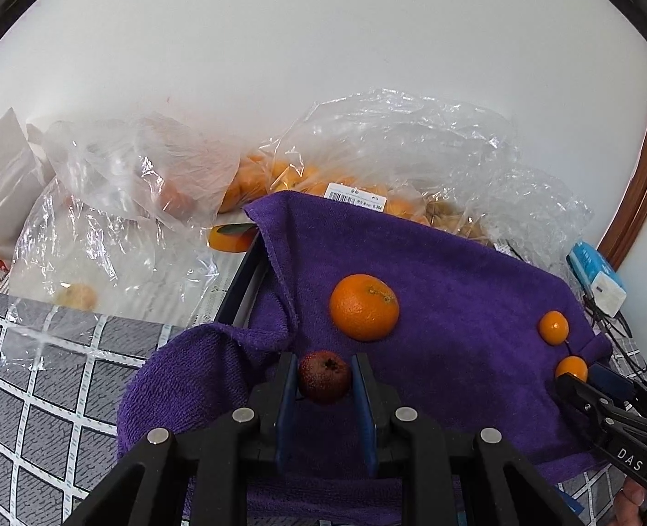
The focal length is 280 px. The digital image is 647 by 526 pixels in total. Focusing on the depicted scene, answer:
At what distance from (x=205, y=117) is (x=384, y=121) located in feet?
0.712

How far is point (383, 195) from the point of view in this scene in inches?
10.57

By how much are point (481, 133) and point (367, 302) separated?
7.93 inches

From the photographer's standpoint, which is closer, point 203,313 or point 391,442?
point 391,442

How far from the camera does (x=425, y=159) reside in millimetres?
296

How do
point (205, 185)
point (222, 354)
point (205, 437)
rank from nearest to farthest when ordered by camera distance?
point (205, 437), point (222, 354), point (205, 185)

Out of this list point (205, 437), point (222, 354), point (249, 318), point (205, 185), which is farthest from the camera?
point (205, 185)

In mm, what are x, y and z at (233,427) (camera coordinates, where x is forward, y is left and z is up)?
(66, 25, -45)

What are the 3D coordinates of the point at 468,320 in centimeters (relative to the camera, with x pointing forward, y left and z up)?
(19.9, -11.5, -4.4)

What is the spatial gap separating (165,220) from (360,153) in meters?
0.203

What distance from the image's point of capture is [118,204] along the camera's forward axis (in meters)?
0.161

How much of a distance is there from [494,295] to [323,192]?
7.52 inches

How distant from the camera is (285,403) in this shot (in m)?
0.081

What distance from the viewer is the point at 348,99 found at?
9.68 inches

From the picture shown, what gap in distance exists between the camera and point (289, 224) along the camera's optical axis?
0.707ft

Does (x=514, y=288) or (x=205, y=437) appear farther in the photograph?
(x=514, y=288)

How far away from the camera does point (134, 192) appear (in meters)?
0.169

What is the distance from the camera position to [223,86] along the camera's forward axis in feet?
0.919

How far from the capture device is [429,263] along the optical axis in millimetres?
236

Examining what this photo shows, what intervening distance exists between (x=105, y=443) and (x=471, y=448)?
0.152 metres

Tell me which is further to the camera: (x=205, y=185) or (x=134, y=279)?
(x=205, y=185)

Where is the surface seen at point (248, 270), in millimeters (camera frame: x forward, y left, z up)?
(153, 42, -4)
